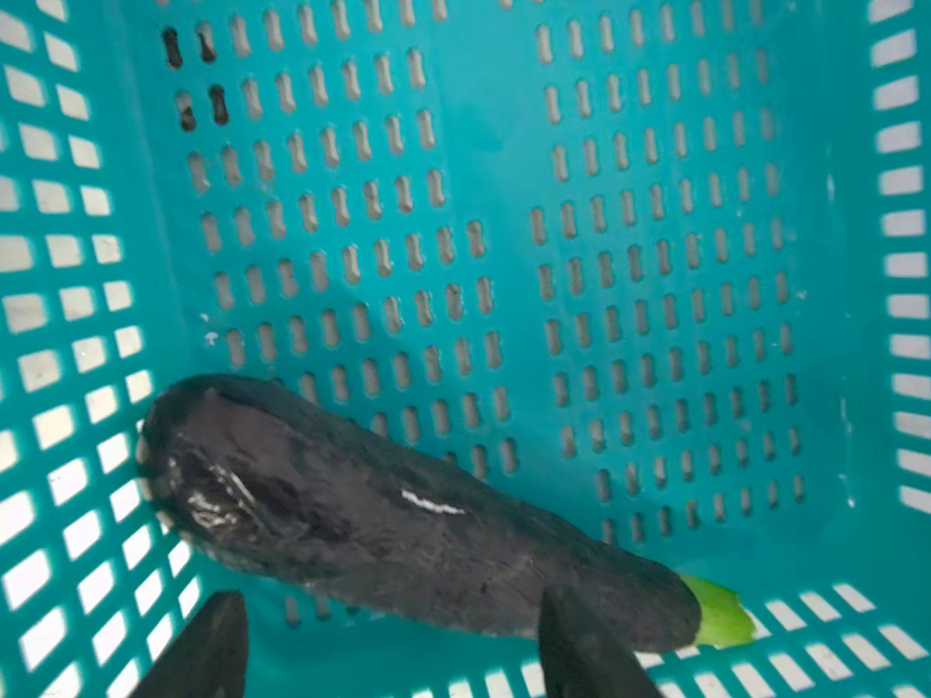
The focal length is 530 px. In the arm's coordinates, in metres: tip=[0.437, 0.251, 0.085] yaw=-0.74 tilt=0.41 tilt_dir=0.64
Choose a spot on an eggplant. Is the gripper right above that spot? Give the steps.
Eggplant: at (306, 501)
Going straight down, the gripper lands at: (373, 550)
Gap right in the image: about -0.014 m
Gap up in the image: about 0.011 m
Image right, in the arm's axes = (cos(yaw), sin(yaw)) = (cos(-0.74), sin(-0.74)) = (0.738, -0.674)
Image up, in the arm's axes = (-sin(yaw), cos(yaw)) = (0.674, 0.738)
Move = gap right * image right + gap up * image up = -0.014 * (0.738, -0.674) + 0.011 * (0.674, 0.738) = (-0.003, 0.018) m
Target = tip + move = (0.437, 0.251) + (-0.003, 0.018) = (0.434, 0.269) m
Distance to move = sqrt((-0.003)^2 + 0.018^2) = 0.018 m
Lined up (within 0.02 m)? 0.018 < 0.02, so yes
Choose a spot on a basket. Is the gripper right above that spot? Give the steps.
Basket: at (654, 190)
Going straight down, the gripper lands at: (373, 550)
Gap right in the image: about 0.086 m
Gap up in the image: about 0.081 m
Image right, in the arm's axes = (cos(yaw), sin(yaw)) = (cos(-0.74), sin(-0.74)) = (0.738, -0.674)
Image up, in the arm's axes = (-sin(yaw), cos(yaw)) = (0.674, 0.738)
Move = gap right * image right + gap up * image up = 0.086 * (0.738, -0.674) + 0.081 * (0.674, 0.738) = (0.118, 0.002) m
Target = tip + move = (0.437, 0.251) + (0.118, 0.002) = (0.555, 0.253) m
Distance to move = sqrt(0.118^2 + 0.002^2) = 0.118 m
Lined up (within 0.02 m)? 0.118 >= 0.02, so no
